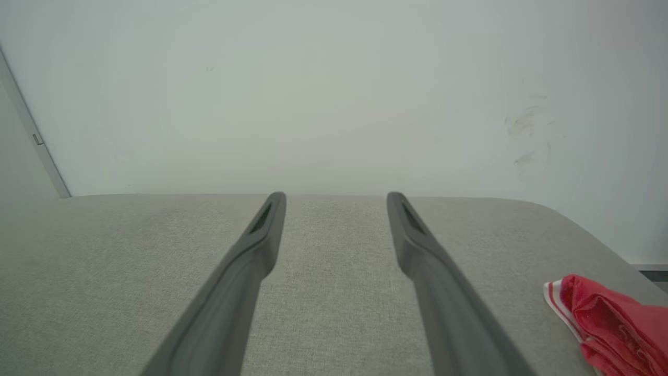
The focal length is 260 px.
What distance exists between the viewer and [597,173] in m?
0.574

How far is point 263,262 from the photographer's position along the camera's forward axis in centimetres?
8.0

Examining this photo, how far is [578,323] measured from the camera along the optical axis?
205mm

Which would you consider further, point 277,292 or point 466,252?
point 466,252

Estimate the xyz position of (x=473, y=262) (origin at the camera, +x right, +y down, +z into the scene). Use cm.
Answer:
(16.9, 9.2, 30.5)

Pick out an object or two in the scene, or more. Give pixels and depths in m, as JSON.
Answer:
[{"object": "garment", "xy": [610, 326], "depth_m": 0.186}]

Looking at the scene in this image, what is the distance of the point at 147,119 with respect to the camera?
2.247 ft

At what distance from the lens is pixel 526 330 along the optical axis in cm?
22.4

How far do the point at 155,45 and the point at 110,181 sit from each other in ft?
1.565

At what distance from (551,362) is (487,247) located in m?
0.148

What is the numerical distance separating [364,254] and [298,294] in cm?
9.7

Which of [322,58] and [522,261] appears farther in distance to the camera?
[322,58]

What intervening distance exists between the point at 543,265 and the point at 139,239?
0.542 meters

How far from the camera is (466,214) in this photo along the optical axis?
0.412 metres

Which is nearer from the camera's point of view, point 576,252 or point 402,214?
point 402,214

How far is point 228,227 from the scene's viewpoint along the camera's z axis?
0.394 m

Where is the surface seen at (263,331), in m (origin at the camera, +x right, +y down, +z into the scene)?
(-0.064, 0.133, 0.232)

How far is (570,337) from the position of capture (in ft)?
0.710
